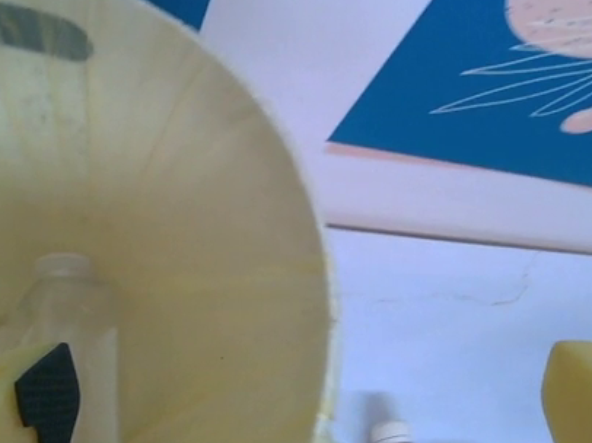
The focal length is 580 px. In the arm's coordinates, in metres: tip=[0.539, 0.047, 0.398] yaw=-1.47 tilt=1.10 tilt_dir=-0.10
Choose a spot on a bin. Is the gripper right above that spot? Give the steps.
Bin: pixel (197, 247)
Spot straight below the gripper: below the picture
Gap right in the picture ≈ 0.010 m
Gap up in the picture ≈ 0.105 m
Picture right, in the arm's axes = (cos(yaw), sin(yaw)) = (cos(-1.47), sin(-1.47)) = (0.101, -0.995)
Picture up, in the arm's axes = (-sin(yaw), cos(yaw)) = (0.995, 0.101)
Move = gap right × picture right + gap up × picture up = 0.010 × (0.101, -0.995) + 0.105 × (0.995, 0.101) = (0.105, 0.001) m
Goal = tip + move = (0.539, 0.047) + (0.105, 0.001) = (0.644, 0.048) m
Length of the move = √(0.105² + 0.001²) = 0.105 m
Lined up (within 0.02 m)? 0.105 ≥ 0.02, so no
